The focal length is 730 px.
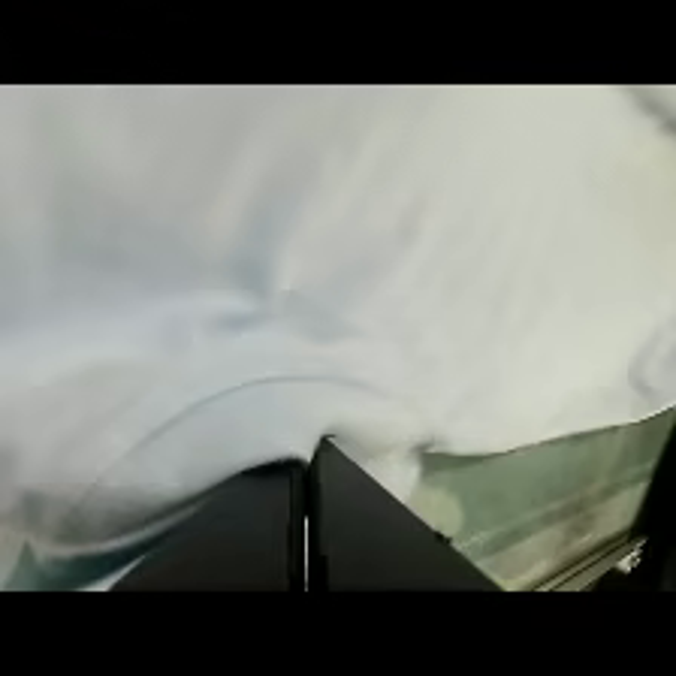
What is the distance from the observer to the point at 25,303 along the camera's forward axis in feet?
0.564

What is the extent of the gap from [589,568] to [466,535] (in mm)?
254

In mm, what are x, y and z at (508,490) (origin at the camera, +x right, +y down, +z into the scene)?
(116, 85, 436)

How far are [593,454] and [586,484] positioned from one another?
0.030 m

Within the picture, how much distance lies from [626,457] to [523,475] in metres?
0.198

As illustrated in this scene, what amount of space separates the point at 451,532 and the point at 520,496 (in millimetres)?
81

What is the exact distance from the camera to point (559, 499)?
20.13 inches

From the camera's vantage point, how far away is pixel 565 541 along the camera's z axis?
1.836 feet

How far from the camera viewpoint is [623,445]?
0.576 m

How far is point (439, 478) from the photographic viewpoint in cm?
36.4

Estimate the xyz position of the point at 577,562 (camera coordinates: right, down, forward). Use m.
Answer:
(0.217, 0.177, 0.600)

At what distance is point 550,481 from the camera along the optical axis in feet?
1.589

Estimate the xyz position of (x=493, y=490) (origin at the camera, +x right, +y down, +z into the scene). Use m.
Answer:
(0.103, 0.081, 0.419)

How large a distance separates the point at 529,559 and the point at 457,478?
0.174m

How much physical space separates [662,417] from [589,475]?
0.136 metres

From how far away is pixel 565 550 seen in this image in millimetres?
568

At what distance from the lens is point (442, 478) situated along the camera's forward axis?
36.6cm

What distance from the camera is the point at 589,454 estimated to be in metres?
0.523
